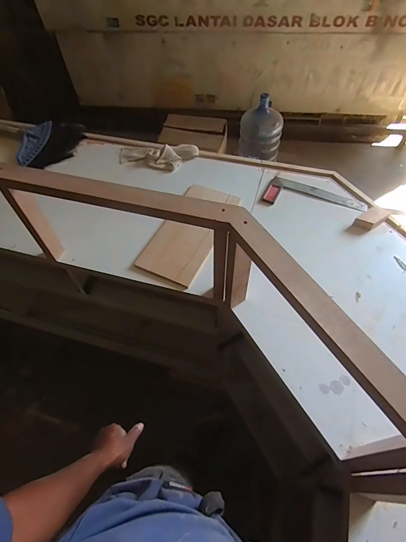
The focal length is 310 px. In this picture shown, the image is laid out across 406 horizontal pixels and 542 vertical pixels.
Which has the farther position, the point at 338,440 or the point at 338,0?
the point at 338,0

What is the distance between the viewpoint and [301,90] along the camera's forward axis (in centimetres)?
239.8

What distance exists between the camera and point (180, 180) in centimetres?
108.9

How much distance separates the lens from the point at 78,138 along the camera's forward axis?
49.88 inches

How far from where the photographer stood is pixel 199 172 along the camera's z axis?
112.5cm

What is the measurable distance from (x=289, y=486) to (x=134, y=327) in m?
0.909

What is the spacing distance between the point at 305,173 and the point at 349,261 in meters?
0.386

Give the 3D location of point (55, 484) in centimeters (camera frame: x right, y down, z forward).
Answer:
(-21.2, 30.7, 44.1)

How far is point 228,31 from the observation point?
2.194m

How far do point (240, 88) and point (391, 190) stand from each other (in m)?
1.378

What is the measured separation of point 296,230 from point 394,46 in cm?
209.1

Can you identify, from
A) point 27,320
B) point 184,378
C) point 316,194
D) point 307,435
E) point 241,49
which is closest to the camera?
point 307,435

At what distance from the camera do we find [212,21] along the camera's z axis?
7.101 feet

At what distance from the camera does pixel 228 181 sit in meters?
1.095

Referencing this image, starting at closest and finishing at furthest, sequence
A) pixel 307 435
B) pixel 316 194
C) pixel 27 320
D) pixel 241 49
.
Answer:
pixel 307 435
pixel 316 194
pixel 27 320
pixel 241 49

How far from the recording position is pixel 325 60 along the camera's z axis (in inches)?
88.65

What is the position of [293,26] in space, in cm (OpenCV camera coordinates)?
(59.3, -160.8, 211.5)

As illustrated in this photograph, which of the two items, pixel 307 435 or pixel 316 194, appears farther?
pixel 316 194

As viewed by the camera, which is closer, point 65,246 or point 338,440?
point 338,440

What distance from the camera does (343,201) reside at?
1.022 meters

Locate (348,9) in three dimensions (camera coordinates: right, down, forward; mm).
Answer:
(918, -1643, 2031)

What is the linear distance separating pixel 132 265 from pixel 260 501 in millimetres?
964

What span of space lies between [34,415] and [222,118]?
2.095m
